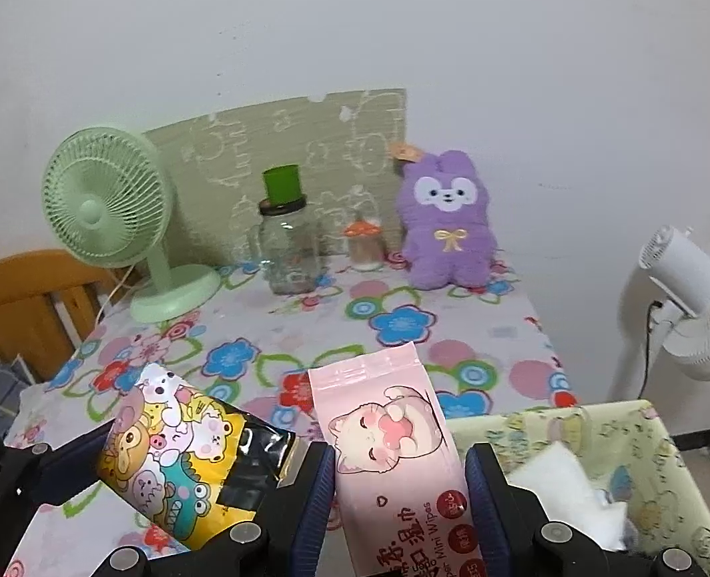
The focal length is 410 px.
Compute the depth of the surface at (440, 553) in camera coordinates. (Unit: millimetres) 92
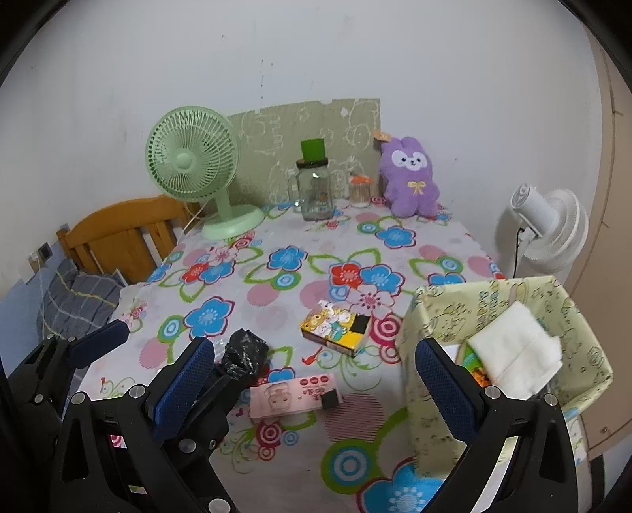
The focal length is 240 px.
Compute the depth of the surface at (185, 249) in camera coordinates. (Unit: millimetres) 536
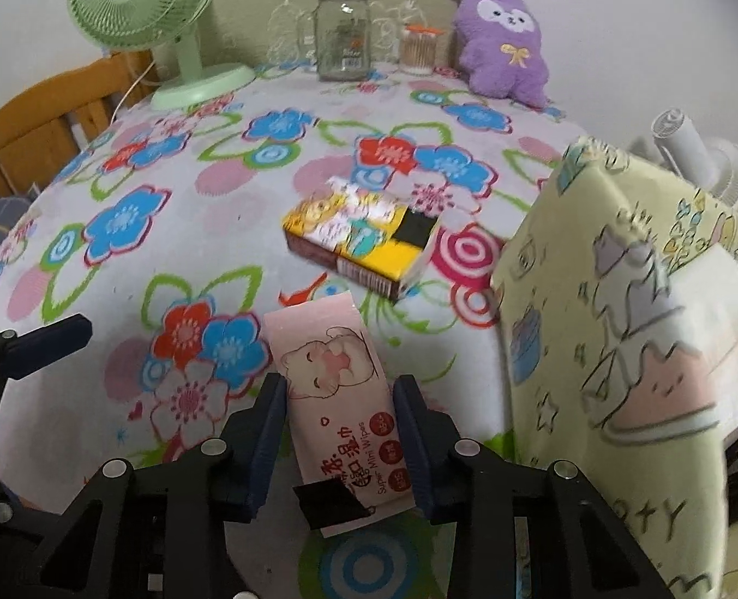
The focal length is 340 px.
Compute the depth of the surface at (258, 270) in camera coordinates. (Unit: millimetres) 181
